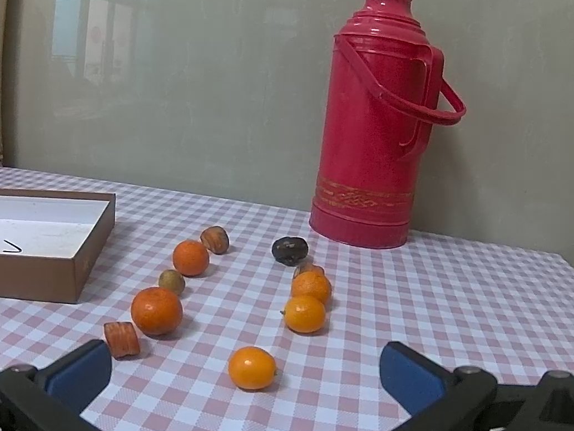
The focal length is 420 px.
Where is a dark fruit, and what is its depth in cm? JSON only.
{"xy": [290, 251], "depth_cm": 47.2}
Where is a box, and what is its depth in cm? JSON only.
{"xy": [33, 258], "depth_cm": 33.2}
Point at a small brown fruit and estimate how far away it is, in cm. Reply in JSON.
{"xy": [216, 238], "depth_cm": 48.5}
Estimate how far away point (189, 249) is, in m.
0.427
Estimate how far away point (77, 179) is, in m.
0.735
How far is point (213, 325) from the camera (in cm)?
35.3
